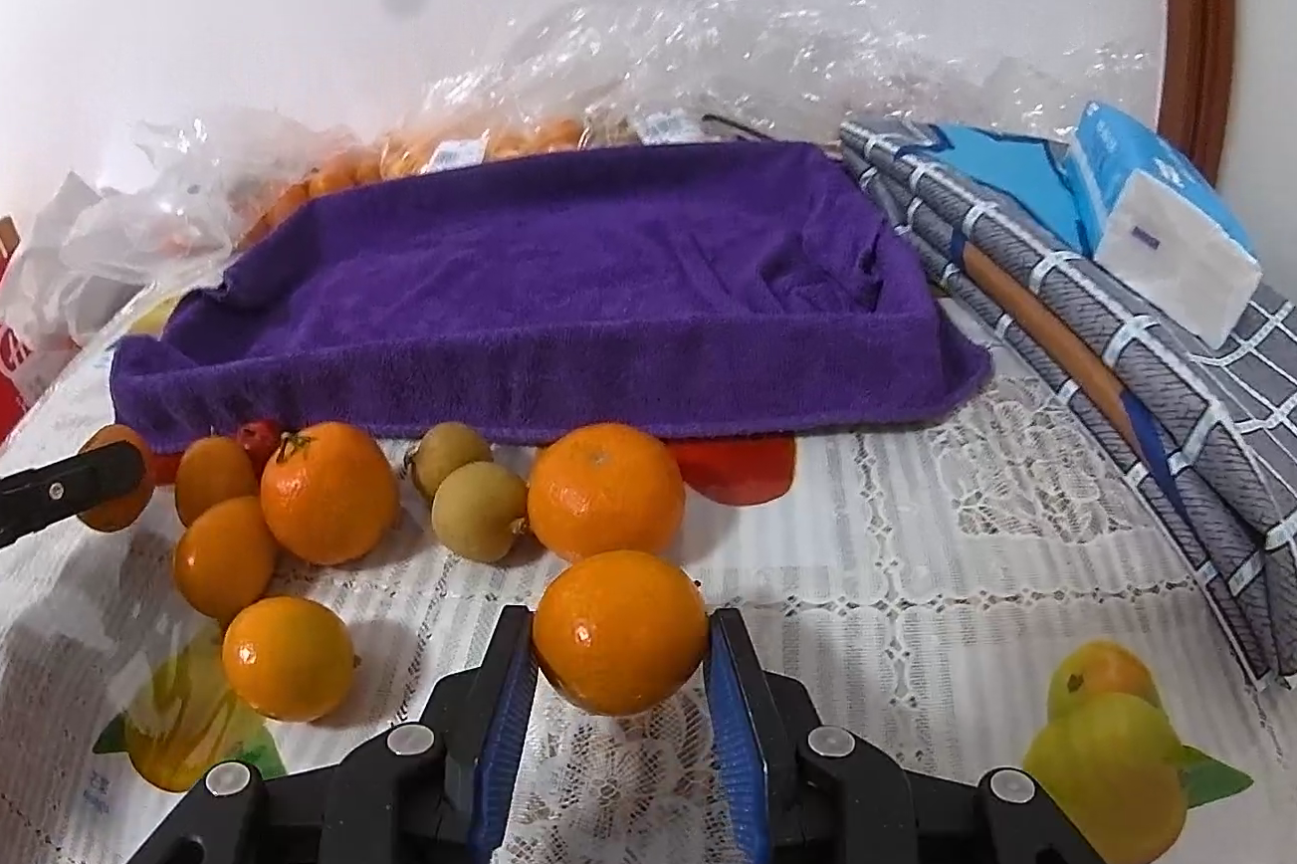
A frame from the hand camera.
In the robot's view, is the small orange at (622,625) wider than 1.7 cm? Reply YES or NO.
YES
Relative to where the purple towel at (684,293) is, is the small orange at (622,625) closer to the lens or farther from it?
closer
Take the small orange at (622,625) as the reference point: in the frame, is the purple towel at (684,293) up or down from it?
up
